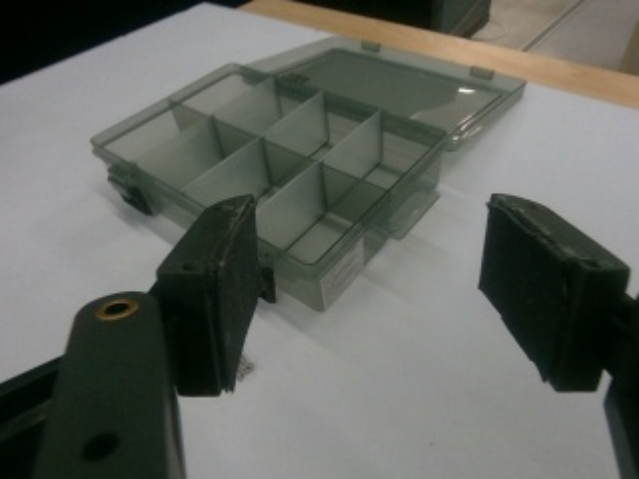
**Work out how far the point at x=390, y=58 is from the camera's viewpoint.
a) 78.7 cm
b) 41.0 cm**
b

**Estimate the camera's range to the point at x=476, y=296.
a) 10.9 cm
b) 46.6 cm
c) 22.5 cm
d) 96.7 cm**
c

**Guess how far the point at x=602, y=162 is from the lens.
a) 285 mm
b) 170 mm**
a

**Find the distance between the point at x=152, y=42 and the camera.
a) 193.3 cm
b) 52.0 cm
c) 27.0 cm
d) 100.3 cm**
b

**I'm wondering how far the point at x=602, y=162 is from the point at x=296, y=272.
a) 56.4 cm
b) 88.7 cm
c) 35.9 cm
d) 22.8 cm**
d

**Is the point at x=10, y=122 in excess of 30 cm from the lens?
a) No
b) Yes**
b

